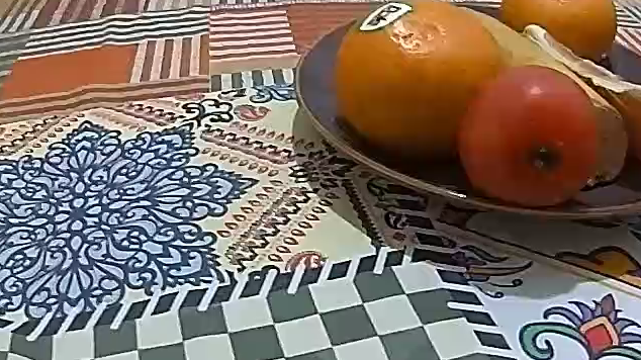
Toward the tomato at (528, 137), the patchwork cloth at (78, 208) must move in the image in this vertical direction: up.
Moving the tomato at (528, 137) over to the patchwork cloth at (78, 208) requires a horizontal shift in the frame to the left.
